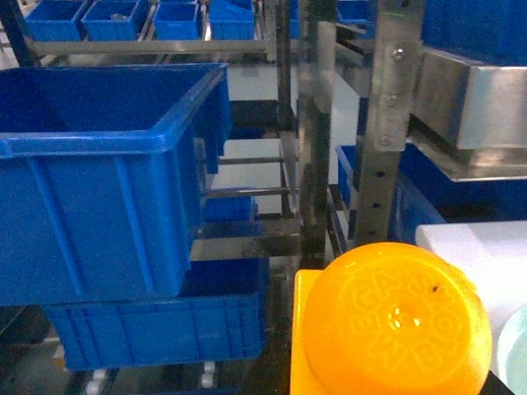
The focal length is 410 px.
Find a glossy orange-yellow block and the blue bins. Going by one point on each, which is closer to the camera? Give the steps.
Glossy orange-yellow block: at (392, 339), depth ≈ 6.3 cm
Blue bins: at (88, 183), depth ≈ 33.1 cm
Compare the depths: 6.3 < 33.1
Closer to the camera: glossy orange-yellow block
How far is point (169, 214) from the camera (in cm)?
37.9
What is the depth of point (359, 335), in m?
0.063
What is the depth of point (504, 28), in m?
0.448
